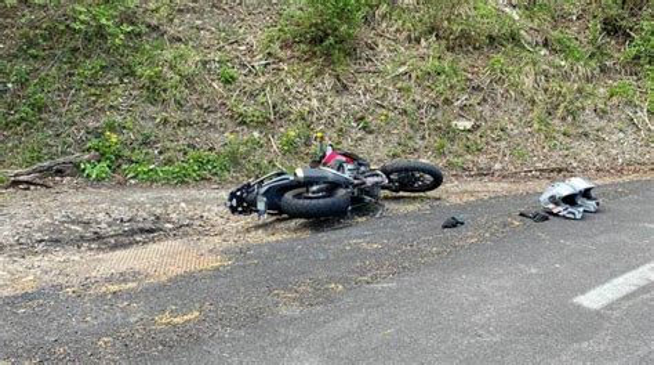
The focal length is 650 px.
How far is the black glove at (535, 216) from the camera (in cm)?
553.5
